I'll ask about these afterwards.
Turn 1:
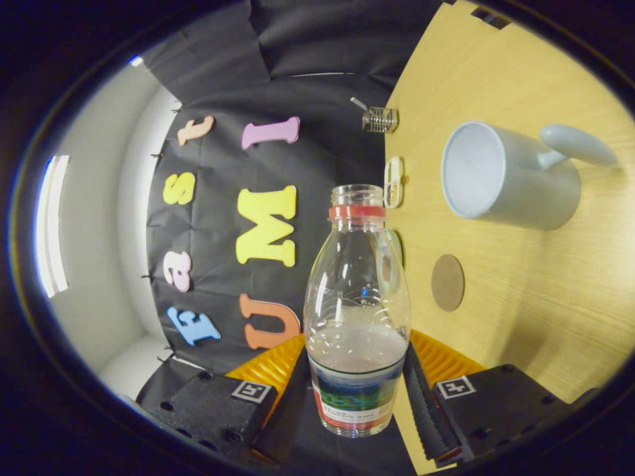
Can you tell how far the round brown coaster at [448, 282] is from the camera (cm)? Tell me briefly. Estimated at 28.1 centimeters.
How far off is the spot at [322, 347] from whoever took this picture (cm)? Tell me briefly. 9.6 centimeters from the camera.
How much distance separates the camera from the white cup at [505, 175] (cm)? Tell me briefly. I'd say 7.3 centimeters.
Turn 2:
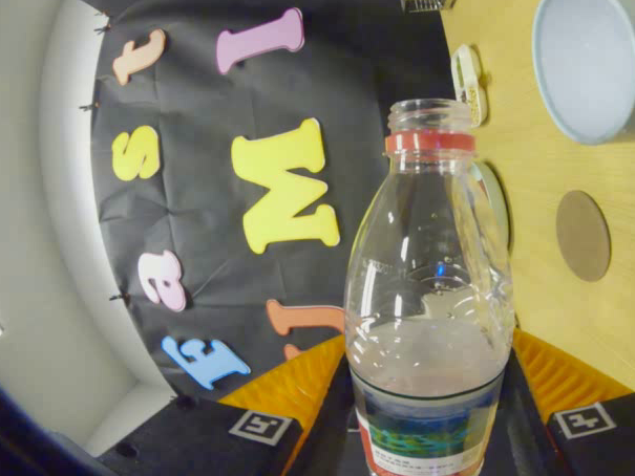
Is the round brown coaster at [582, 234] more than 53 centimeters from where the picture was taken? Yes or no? No.
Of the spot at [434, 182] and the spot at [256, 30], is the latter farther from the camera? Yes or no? Yes.
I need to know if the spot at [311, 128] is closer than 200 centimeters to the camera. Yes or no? Yes.
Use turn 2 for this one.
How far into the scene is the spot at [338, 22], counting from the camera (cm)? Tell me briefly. Around 72.8 centimeters.
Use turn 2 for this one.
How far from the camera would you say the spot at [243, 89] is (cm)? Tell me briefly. It's about 86.2 centimeters away.
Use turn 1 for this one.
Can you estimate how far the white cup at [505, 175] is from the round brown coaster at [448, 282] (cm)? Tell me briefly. 26.1 centimeters or so.
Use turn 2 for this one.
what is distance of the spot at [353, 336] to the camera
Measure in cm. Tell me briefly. About 11.2 centimeters from the camera.
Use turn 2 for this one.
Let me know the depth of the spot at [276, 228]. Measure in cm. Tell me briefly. Looks like 93.5 centimeters.
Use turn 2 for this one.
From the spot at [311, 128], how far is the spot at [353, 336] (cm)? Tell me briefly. About 79.0 centimeters, straight-line.
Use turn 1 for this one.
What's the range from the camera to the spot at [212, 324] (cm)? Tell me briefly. About 98.0 centimeters from the camera.
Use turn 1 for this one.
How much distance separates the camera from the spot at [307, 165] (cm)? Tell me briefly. 83.1 centimeters.
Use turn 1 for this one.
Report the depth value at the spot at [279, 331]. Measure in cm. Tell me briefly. Depth: 89.5 centimeters.
